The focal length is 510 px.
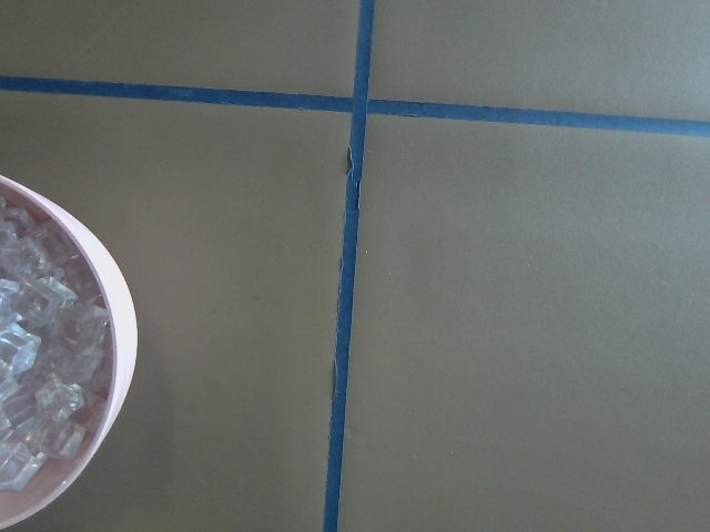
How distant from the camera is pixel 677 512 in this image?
37.0 cm

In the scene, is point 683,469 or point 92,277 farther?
point 683,469

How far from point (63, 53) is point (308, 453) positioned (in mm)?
330

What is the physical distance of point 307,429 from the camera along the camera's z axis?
1.205ft

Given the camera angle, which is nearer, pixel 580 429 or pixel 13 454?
pixel 13 454

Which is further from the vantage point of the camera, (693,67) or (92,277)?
(693,67)

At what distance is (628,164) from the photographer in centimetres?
35.9

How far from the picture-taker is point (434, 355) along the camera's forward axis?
0.36m

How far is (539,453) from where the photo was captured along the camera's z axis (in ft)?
1.21

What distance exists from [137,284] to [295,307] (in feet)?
0.37

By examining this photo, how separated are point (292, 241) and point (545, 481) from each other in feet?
0.82

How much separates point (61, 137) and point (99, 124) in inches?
1.11

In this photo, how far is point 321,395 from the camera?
1.201ft

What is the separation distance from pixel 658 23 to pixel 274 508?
1.430ft

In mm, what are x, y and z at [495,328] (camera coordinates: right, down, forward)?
(99, 46, 364)

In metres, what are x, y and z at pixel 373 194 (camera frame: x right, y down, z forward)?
(0.012, -0.049, 0.360)

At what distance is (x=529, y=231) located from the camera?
0.36 meters

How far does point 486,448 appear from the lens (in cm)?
36.8

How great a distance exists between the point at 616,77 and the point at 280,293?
27.9 cm

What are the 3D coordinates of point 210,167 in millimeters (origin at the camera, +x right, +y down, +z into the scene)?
(-102, -68, 359)

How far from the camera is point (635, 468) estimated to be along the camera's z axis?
369 mm
